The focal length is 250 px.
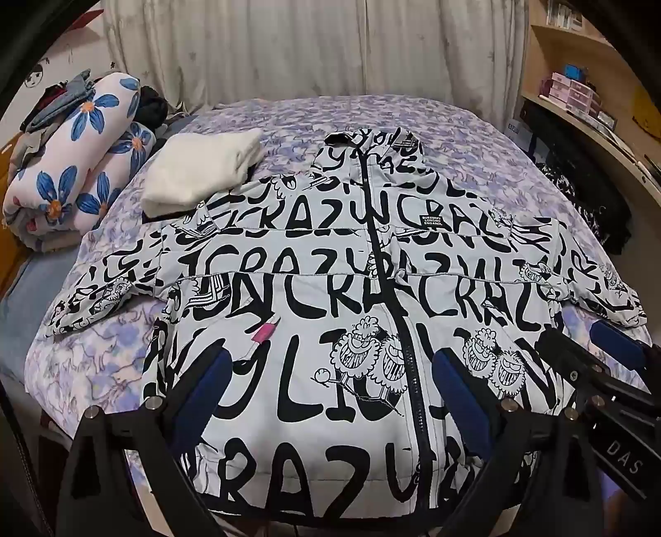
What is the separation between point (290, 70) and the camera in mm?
1007

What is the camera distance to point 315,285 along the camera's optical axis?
344 mm

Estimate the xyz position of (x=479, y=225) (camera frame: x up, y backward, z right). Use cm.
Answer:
(10.4, -41.5, 28.6)

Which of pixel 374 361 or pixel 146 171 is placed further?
pixel 146 171

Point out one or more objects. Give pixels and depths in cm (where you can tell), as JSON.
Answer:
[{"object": "rolled floral quilt", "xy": [79, 165]}, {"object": "large white jacket", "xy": [314, 264], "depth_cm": 37.7}, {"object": "bed", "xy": [475, 136], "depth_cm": 71.1}, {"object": "dark patterned garment", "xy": [585, 210]}, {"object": "folded white cloth", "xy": [203, 169], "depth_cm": 46.9}, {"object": "small pink tag", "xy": [265, 333], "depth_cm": 28.8}]

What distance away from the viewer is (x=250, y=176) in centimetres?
56.8

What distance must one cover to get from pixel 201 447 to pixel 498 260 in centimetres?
47.7

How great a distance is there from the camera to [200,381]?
0.079 m

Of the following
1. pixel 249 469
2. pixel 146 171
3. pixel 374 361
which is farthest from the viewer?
pixel 146 171

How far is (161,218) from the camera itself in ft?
1.584

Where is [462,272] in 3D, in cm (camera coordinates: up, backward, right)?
(1.3, -34.3, 19.9)

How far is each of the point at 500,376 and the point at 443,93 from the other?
1525 mm

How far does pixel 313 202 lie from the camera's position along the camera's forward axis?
462 mm

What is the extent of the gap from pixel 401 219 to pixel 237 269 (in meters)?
0.293

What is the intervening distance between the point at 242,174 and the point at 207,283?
0.818 ft

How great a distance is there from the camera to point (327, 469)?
179 mm

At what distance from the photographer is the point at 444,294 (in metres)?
0.324

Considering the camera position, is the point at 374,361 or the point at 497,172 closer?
the point at 374,361
